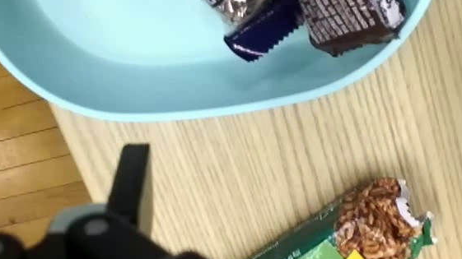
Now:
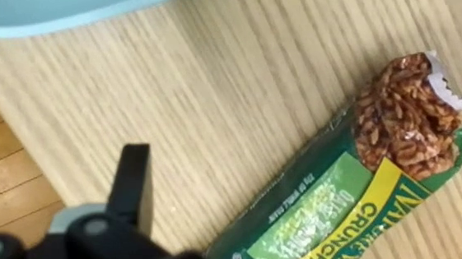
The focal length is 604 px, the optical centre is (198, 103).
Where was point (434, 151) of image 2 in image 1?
[391, 252]
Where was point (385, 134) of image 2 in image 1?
[357, 233]
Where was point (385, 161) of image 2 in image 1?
[354, 252]
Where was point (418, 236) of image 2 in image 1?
out of view
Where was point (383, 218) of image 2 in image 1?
out of view
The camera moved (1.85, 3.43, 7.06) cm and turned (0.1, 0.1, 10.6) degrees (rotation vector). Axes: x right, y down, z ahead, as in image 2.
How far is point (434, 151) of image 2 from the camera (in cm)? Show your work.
Same point in image 1: (391, 252)
Lens distortion: small
Corrected for the turn = (391, 252) rotated by (-0.1, -0.1, -10.6) degrees = (414, 215)
Parallax in y = 215 - 151 = 64 px
Pixels from centre = 215 - 103 = 112 px
Depth = (focal length * move down - pixels from centre * move ahead) / parallax = (604 * 3.43 - 112 * 7.06) / 64 = (2071.72 - 790.72) / 64 = 1281 / 64 = 20.0 cm
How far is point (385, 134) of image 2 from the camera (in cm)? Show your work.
Same point in image 1: (357, 233)
Lens distortion: small
Corrected for the turn = (357, 233) rotated by (-0.1, -0.1, -10.6) degrees = (377, 203)
Parallax in y = 203 - 134 = 69 px
Pixels from centre = 203 - 103 = 100 px
Depth = (focal length * move down - pixels from centre * move ahead) / parallax = (604 * 3.43 - 100 * 7.06) / 69 = (2071.72 - 706) / 69 = 1365.72 / 69 = 19.8 cm
